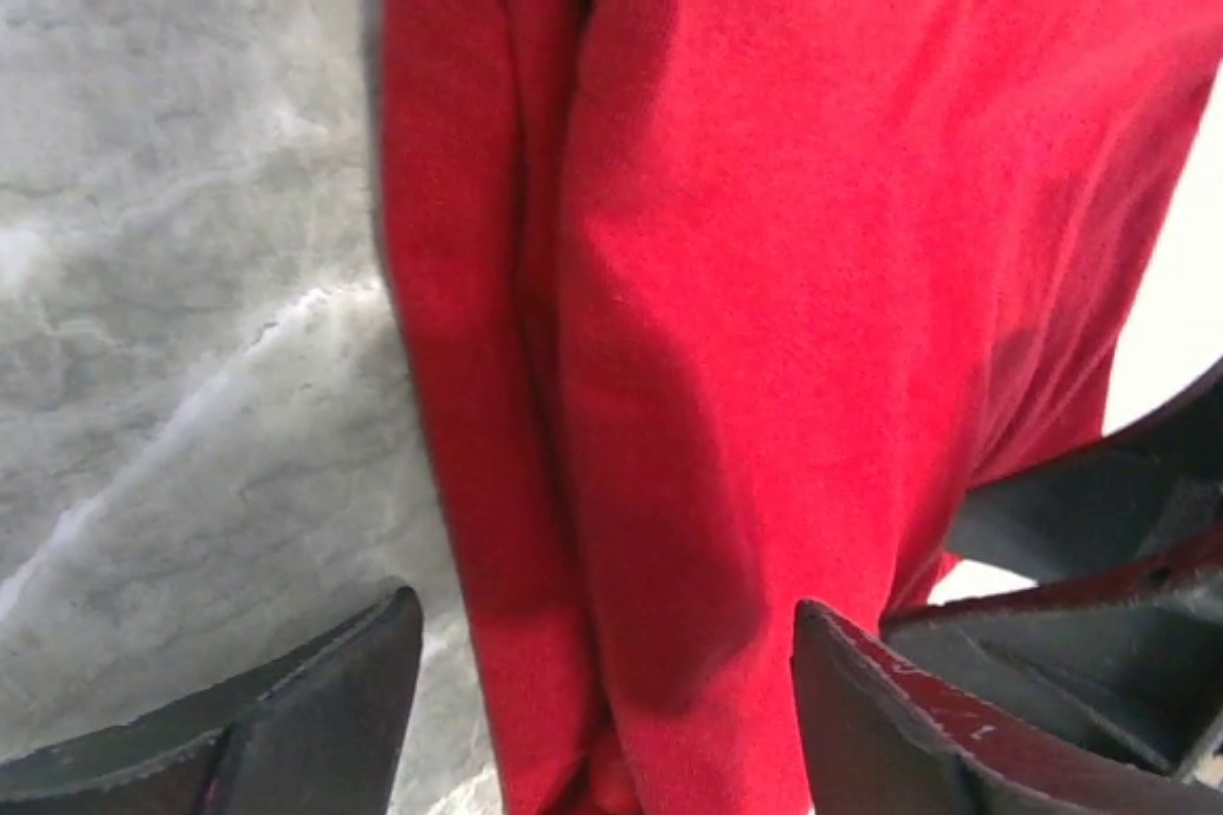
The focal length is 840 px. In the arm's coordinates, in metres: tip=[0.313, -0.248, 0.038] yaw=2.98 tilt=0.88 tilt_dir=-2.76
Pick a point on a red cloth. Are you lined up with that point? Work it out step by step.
Red cloth: pixel (758, 275)
Where the gripper would land if lowered straight down: (575, 599)
Error right in the picture ≈ 0.039 m
Error up in the picture ≈ 0.055 m
Picture right, in the arm's axes = (cos(yaw), sin(yaw)) = (cos(2.98), sin(2.98)) = (-0.987, 0.161)
Picture up, in the arm's axes = (-sin(yaw), cos(yaw)) = (-0.161, -0.987)
Move = error right × picture right + error up × picture up = 0.039 × (-0.987, 0.161) + 0.055 × (-0.161, -0.987) = (-0.047, -0.048) m
Target = tip + move = (0.313, -0.248) + (-0.047, -0.048) = (0.266, -0.296) m
Distance to move = √((-0.047)² + (-0.048)²) = 0.067 m
Lined up (within 0.02 m)? 0.067 ≥ 0.02, so no
